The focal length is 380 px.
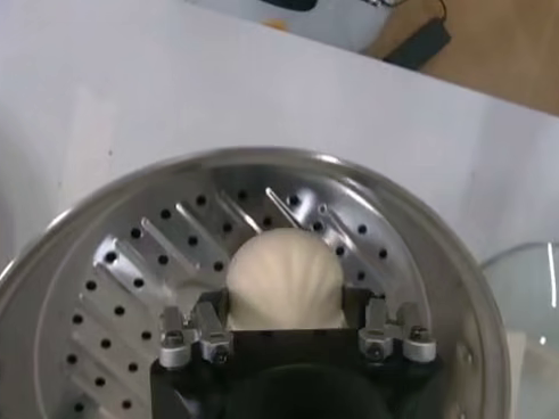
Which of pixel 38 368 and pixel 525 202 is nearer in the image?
pixel 38 368

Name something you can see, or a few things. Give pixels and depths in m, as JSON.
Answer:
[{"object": "tray", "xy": [128, 300], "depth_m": 0.246}]

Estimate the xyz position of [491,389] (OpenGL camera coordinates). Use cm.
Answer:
(12.7, -10.8, -22.4)

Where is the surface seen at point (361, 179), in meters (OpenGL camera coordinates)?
(0.042, 0.015, -0.192)

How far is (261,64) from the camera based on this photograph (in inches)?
15.46

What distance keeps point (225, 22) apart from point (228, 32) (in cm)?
1.0

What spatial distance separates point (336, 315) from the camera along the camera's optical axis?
23.0 cm

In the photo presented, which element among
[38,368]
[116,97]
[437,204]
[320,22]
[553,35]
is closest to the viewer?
[38,368]

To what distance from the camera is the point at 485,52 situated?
1.260m

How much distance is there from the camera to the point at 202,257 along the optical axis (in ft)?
0.822

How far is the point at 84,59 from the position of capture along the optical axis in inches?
14.28

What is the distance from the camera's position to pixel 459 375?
0.248 meters

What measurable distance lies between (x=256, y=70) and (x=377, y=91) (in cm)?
13.4

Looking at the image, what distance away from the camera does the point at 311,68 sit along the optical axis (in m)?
0.402

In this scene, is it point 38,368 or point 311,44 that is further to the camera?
point 311,44

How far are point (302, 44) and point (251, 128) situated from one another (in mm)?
103

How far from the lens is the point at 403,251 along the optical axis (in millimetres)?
267

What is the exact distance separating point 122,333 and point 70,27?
11.51 inches
